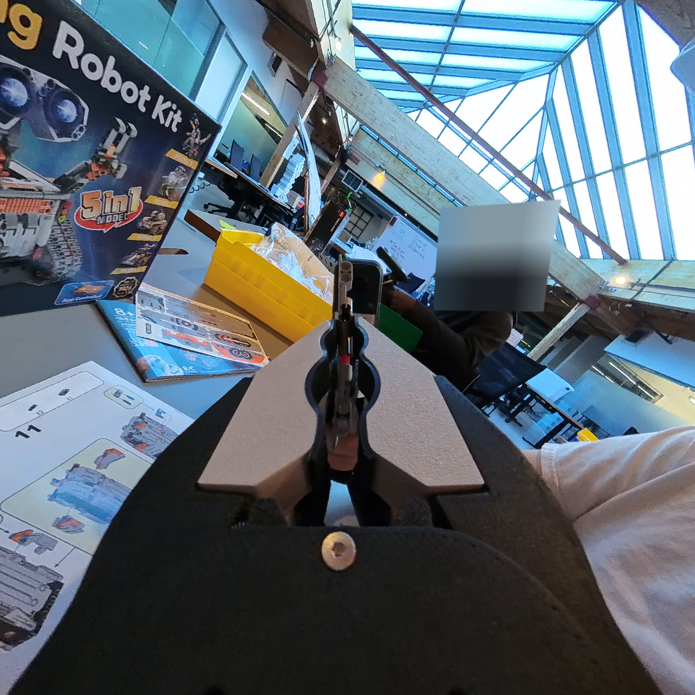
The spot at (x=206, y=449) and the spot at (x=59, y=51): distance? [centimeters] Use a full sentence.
A straight line from the spot at (x=206, y=449) to the spot at (x=59, y=51) would be 24.3 cm long.
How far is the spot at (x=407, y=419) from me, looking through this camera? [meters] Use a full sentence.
Looking through the camera, the spot at (x=407, y=419) is about 0.080 m away.
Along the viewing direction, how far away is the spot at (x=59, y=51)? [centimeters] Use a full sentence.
In camera coordinates, the spot at (x=59, y=51) has a depth of 16.1 cm.
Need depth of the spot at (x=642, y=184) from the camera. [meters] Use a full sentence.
Relative to the camera, the spot at (x=642, y=184) sits at a depth of 4.862 m.
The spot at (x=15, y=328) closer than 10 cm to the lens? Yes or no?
No
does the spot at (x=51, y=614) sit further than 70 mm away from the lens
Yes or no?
Yes
